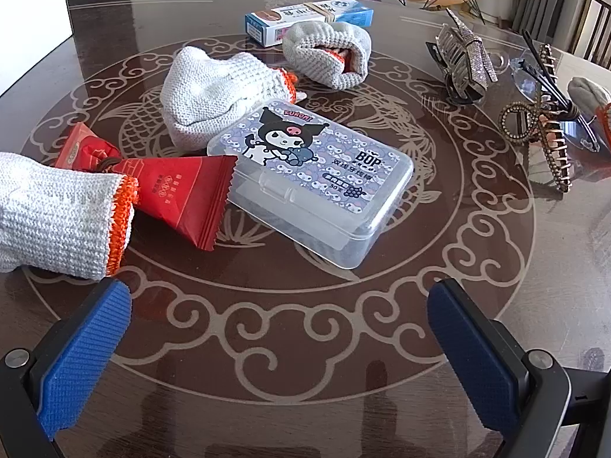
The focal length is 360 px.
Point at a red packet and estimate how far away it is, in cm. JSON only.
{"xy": [185, 191], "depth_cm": 15.3}
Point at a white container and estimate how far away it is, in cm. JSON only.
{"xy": [312, 177], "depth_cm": 15.8}
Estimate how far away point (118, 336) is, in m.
0.096
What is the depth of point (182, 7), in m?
0.454
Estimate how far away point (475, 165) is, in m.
0.218
